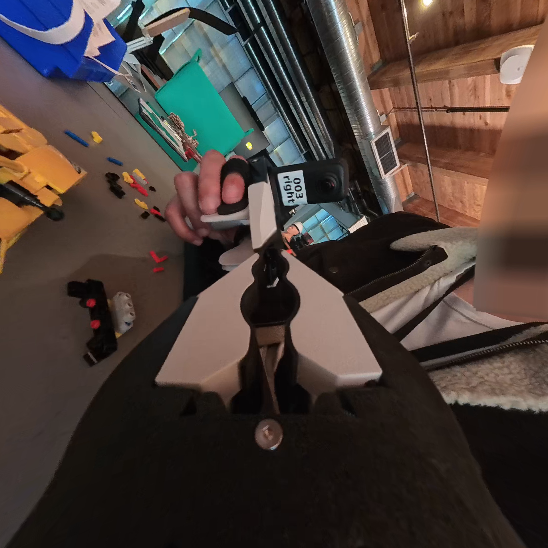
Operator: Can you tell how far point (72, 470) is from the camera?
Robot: 1.9 inches from the camera.
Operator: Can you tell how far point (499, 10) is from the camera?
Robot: 80.5 inches from the camera.
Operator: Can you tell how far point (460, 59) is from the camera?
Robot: 90.2 inches from the camera.
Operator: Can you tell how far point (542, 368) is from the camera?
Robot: 8.4 inches from the camera.
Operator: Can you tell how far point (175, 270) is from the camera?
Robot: 11.3 inches from the camera.
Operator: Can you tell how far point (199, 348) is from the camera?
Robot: 2.9 inches from the camera.
